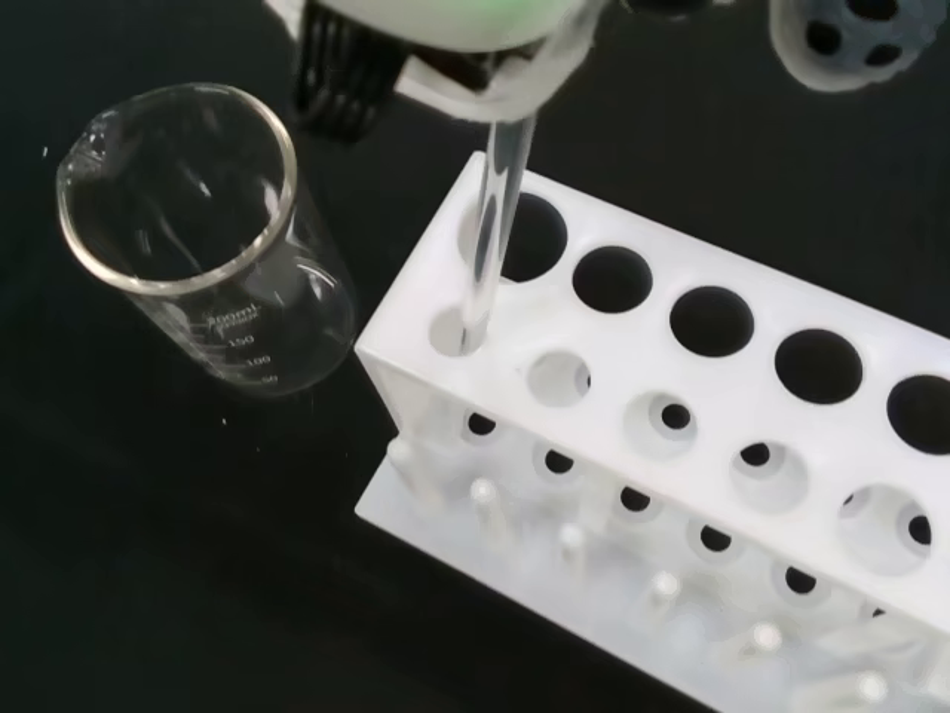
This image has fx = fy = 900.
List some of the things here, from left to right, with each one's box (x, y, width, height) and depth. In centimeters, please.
- glass beaker: [56, 83, 300, 314], 30.4 cm
- white test tube rack: [356, 154, 594, 559], 22.6 cm

